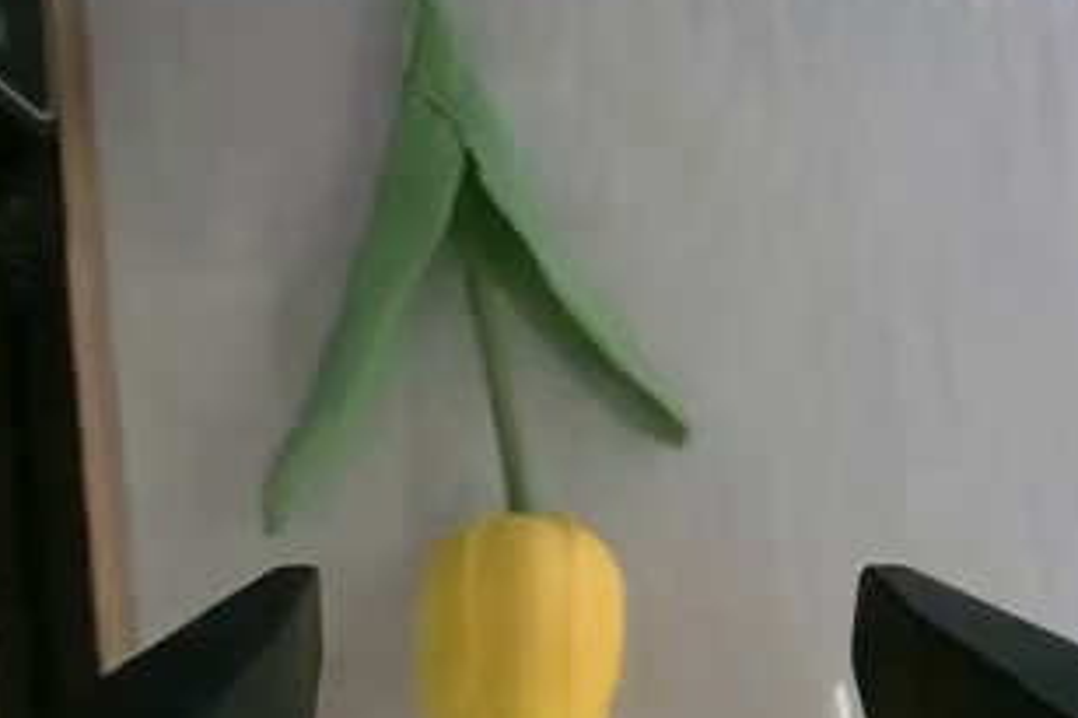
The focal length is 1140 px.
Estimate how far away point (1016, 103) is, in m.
0.22
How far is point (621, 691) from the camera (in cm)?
20.5
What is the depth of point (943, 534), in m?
0.21
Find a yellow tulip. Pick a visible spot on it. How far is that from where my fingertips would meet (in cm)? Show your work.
Where the fingertips would meet: pixel (619, 623), depth: about 10.9 cm
Yellow tulip: pixel (516, 646), depth: about 17.8 cm
Ahead = object depth - fingertip depth = 17.8 - 10.9 = 6.9 cm
Right of the fingertips: about -0.9 cm
Down from the fingertips: about 1.5 cm
Straight-line distance = sqrt(ahead^2 + right^2 + down^2) = sqrt(6.9^2 + (-0.9)^2 + 1.5^2) = 7.1 cm
